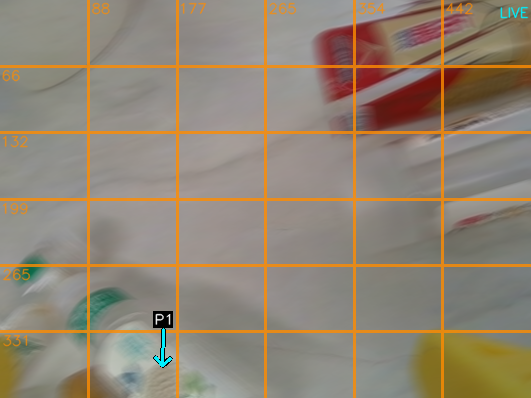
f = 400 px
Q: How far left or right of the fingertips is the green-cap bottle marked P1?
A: 2.5 centimetres to the left
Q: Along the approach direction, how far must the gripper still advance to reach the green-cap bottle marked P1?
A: around 7.8 centimetres
